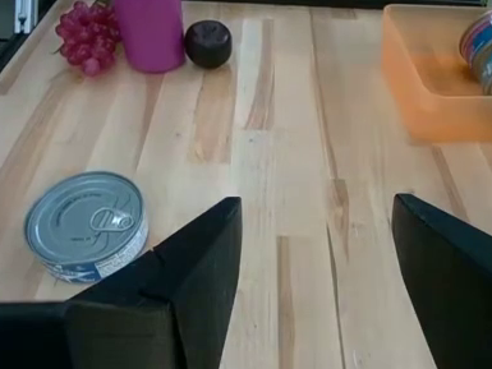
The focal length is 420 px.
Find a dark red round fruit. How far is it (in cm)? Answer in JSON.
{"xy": [207, 37], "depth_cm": 48.0}
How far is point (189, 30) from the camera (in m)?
0.49
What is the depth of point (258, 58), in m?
0.53
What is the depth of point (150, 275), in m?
0.07
